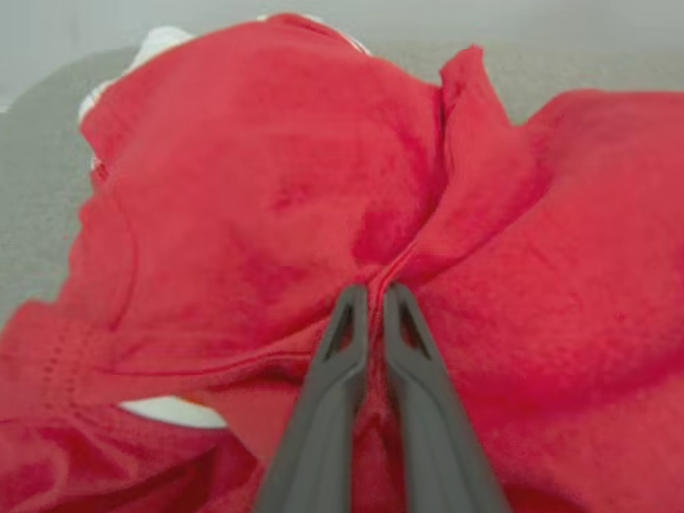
the spot at <580, 79> compared to the spot at <403, 95>, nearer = The spot at <403, 95>
the spot at <628, 65> vs the spot at <407, 93> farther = The spot at <628, 65>
distance from camera to the spot at <642, 78> = 22.9 centimetres
the spot at <513, 79> z-depth = 22.8 centimetres
distance camera to the spot at <405, 86> = 15.4 centimetres
